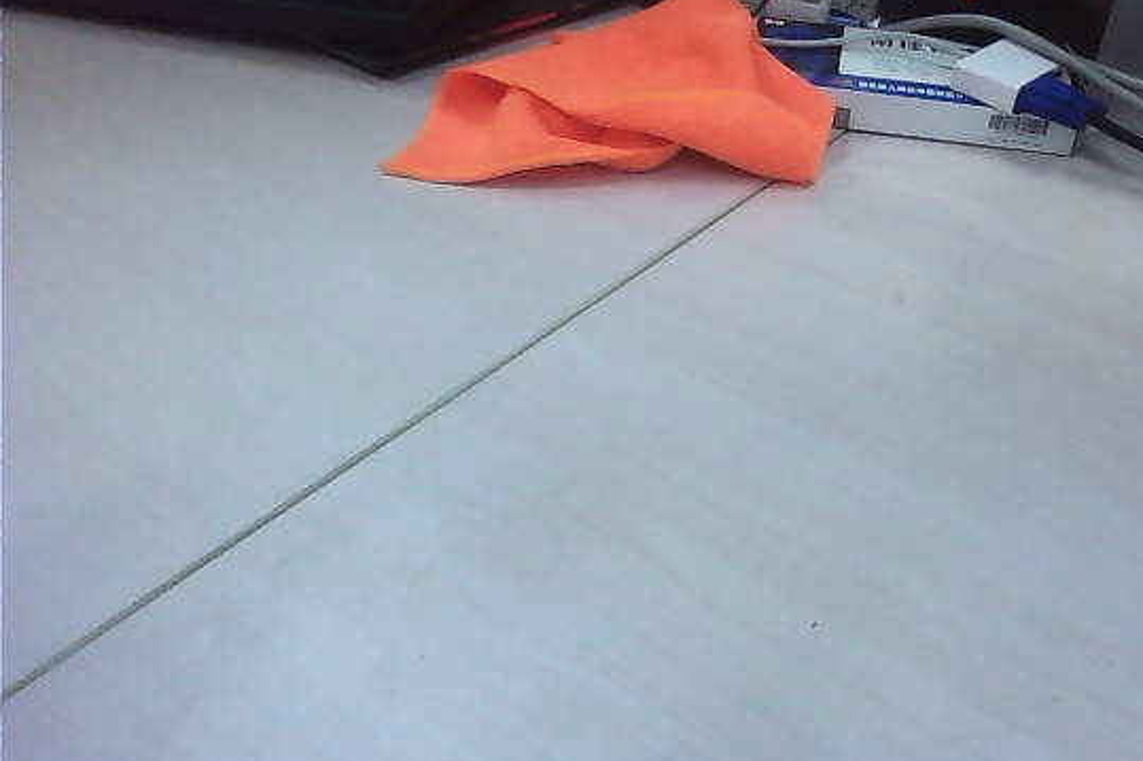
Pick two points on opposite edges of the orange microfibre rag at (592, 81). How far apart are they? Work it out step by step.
True span ≈ 19.4 cm
Edge pixels: (442, 81), (804, 81)
Apparent span = 804 - 442 = 362 px
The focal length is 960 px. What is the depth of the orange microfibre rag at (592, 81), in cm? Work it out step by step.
Distance from the camera = focal length * true span / apparent span = 960 * 19.4 / 362 = 51.4 cm
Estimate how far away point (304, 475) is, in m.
0.33
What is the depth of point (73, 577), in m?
0.29
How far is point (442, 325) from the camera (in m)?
0.39
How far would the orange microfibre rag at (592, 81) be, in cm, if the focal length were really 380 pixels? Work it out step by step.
Distance from the camera = focal length * true span / apparent span = 380 * 19.4 / 362 = 20.4 cm
